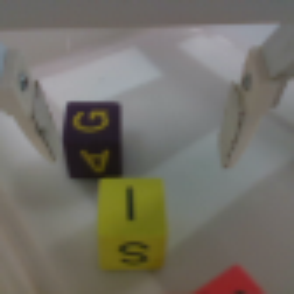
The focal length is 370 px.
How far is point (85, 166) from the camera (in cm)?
22.4
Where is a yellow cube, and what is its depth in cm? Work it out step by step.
Pixel: (131, 218)
Endpoints: (133, 180), (133, 267)
Span in pixels = 267 − 180 = 87 px
True span ≈ 4.4 cm
Distance = focal length × true span ÷ span in pixels = 370 × 4.4 ÷ 87 = 18.7 cm
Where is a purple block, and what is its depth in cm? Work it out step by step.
Pixel: (92, 131)
Endpoints: (92, 103), (92, 176)
Span in pixels = 176 − 103 = 73 px
True span ≈ 4.5 cm
Distance = focal length × true span ÷ span in pixels = 370 × 4.5 ÷ 73 = 22.8 cm
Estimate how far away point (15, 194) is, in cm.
22.3
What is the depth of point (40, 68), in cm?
30.8
